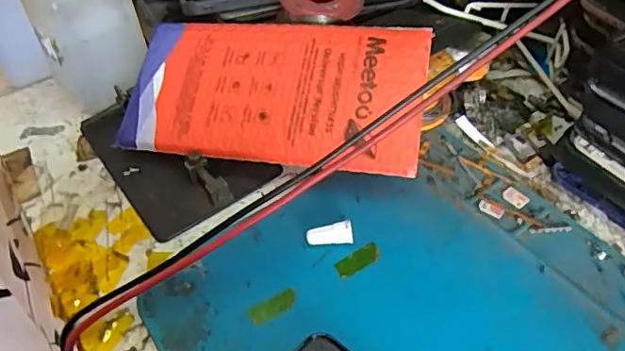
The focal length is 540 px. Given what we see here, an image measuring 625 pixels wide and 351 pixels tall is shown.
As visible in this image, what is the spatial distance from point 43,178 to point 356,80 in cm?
19.3

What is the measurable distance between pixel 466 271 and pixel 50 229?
216 mm

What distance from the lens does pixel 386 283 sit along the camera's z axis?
25.3 cm

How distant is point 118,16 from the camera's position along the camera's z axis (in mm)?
321

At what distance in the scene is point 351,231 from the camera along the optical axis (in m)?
0.27

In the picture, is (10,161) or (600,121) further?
(10,161)

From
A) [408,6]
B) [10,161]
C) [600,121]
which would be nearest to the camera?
[600,121]

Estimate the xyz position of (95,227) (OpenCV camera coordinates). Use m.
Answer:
(-0.116, 0.028, 0.287)

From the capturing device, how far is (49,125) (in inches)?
13.85

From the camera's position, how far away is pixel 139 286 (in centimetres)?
24.1

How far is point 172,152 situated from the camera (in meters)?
0.30

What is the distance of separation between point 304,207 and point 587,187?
149mm

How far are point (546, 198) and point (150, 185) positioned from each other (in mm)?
217

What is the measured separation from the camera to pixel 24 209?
0.30 m

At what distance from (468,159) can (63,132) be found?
251mm

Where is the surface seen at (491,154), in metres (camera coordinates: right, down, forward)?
(0.102, -0.012, 0.306)

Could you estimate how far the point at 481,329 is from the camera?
23.6cm

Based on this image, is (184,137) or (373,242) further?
(184,137)

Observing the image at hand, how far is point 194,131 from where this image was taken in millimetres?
301

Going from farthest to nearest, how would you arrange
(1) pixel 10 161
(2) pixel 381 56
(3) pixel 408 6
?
1. (3) pixel 408 6
2. (1) pixel 10 161
3. (2) pixel 381 56

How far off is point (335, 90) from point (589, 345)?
16.9 cm

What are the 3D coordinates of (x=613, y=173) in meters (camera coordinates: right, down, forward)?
(0.141, -0.001, 0.253)

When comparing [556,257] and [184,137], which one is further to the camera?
[184,137]
